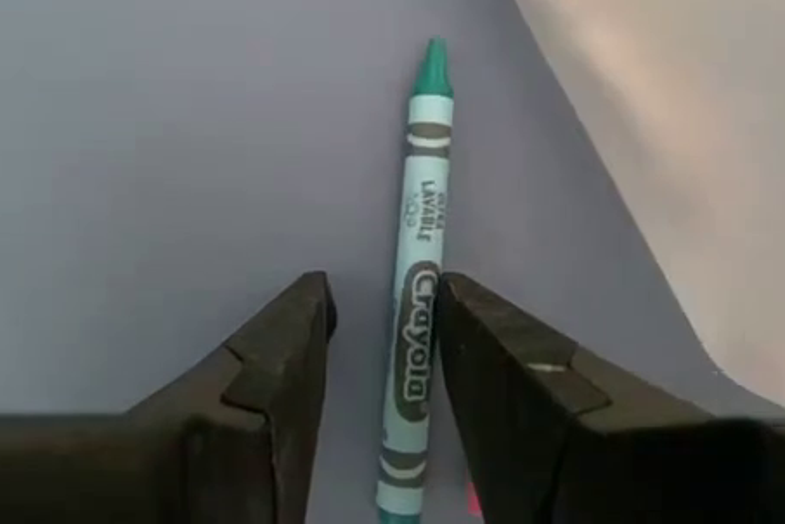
**Question:** How far from the camera would you say the teal crayon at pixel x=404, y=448 is? Tell me briefly.
**Answer:** About 0.102 m from the camera.

**Question:** If the end effector should aim straight at the teal crayon, what in-plane move is needed? Answer in a sentence.
**Answer:** Shift it 0.003 m to the right and 0.021 m down.

